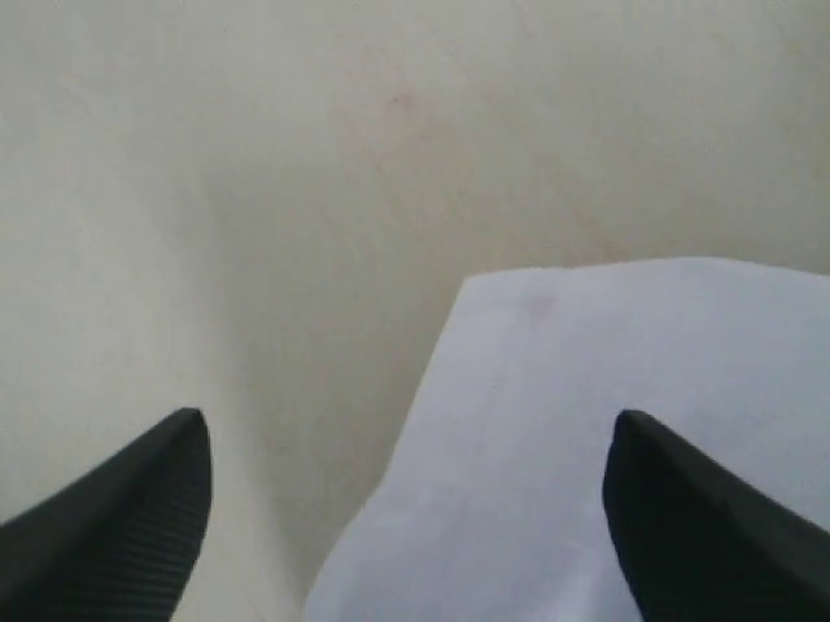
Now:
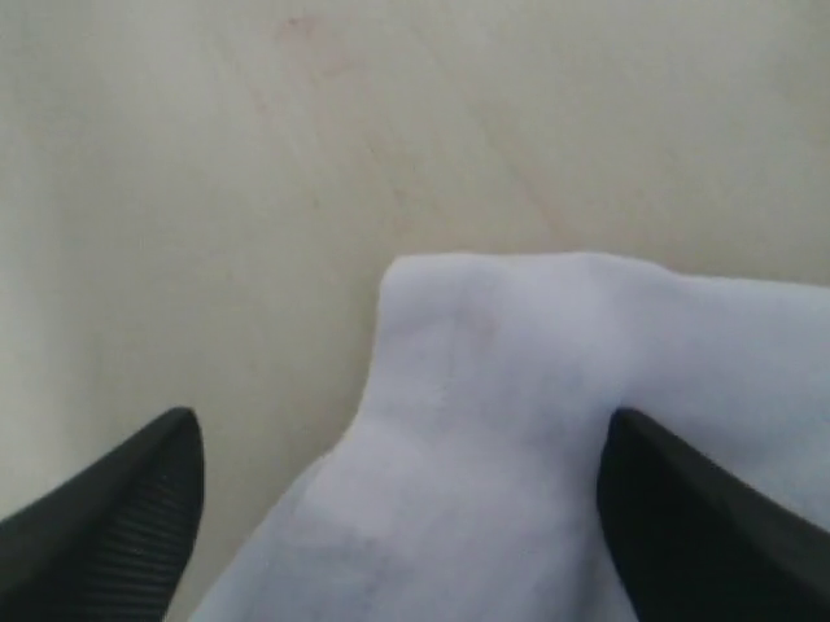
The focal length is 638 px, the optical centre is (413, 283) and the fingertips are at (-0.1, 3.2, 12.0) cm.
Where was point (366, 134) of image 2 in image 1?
[454, 182]
